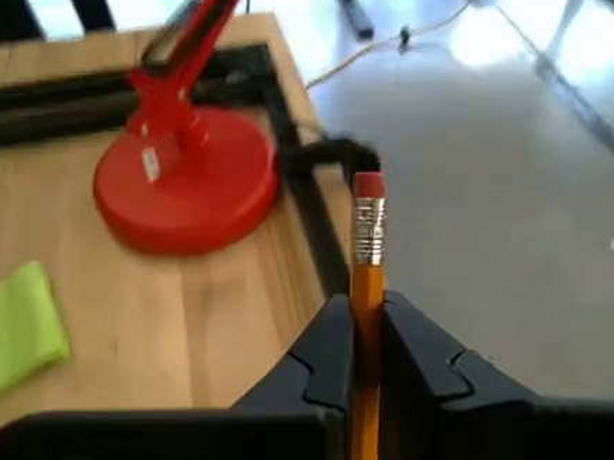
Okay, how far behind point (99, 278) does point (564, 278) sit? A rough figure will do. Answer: 958mm.
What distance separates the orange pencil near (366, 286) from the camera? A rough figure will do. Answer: Looks like 96mm.
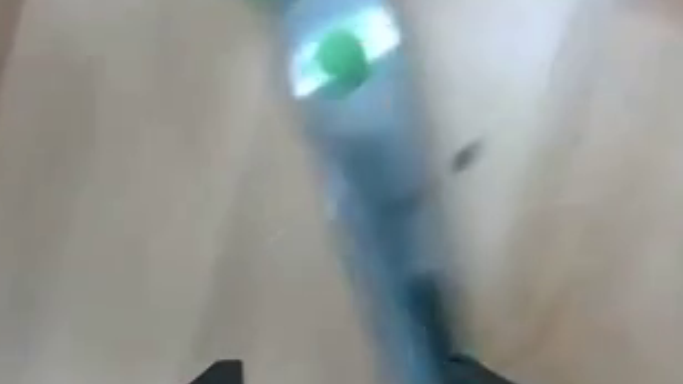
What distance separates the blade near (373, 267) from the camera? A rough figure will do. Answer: Looks like 118mm.
